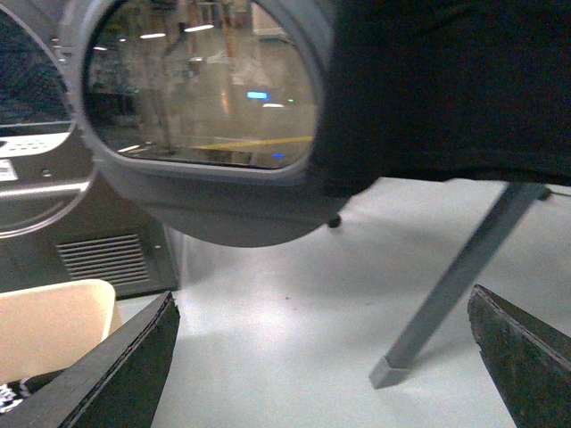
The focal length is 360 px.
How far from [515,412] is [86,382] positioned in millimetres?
94

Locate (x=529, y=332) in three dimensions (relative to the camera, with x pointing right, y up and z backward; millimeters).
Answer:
(54, -25, -78)

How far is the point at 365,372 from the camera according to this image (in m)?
0.696

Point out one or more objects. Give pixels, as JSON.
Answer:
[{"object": "grey slanted leg", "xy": [455, 285]}, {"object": "black garment", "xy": [446, 89]}]

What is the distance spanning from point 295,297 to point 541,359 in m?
0.798

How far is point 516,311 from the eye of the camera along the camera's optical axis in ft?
0.279

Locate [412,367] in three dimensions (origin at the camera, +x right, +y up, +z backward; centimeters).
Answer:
(24.7, -29.2, -68.9)

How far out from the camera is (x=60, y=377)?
0.066 m

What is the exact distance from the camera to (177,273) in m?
0.901

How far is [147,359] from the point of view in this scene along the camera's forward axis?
8.1 cm

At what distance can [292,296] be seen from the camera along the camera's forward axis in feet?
2.814

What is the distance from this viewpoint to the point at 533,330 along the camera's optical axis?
0.078 meters

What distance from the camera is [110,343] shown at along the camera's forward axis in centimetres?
7.6

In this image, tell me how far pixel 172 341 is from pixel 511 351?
8.4 cm

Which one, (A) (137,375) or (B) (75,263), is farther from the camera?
(B) (75,263)

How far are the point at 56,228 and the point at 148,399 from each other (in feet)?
2.555

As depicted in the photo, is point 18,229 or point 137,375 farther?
point 18,229
